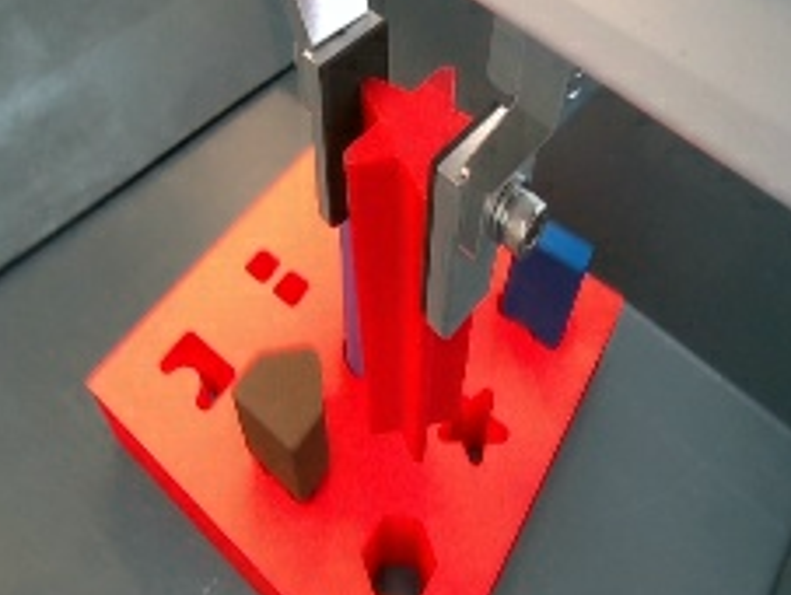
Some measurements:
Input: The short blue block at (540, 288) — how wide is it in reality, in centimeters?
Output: Around 3.5 cm.
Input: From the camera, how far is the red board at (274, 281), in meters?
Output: Around 0.343 m.
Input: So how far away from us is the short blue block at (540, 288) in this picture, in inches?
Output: Around 12.0 in.
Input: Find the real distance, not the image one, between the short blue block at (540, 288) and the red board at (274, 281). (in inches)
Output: Around 6.3 in.
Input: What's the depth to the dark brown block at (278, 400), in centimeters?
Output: Around 24.4 cm.
